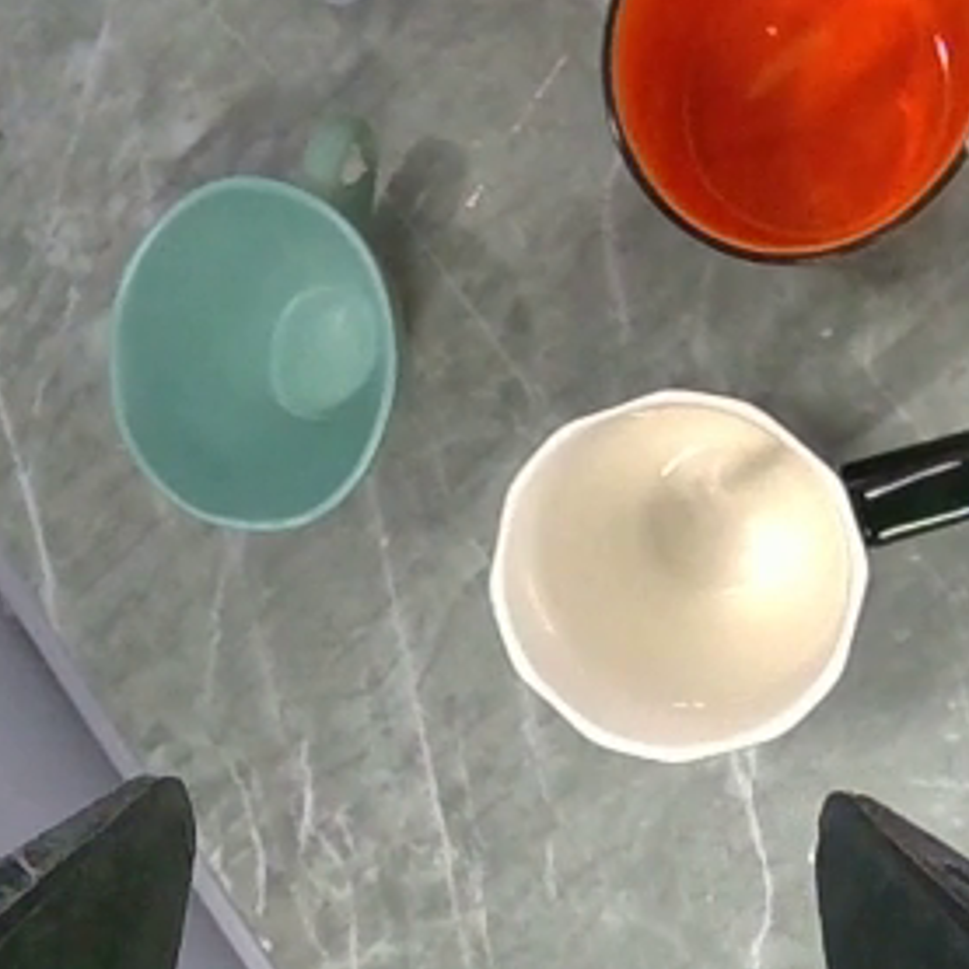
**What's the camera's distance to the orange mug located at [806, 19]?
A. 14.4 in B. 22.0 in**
A. 14.4 in

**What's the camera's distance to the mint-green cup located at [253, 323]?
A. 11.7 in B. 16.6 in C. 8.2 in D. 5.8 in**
B. 16.6 in

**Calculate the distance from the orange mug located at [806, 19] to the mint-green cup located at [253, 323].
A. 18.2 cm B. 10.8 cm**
A. 18.2 cm

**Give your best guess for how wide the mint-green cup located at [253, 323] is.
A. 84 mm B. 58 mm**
A. 84 mm

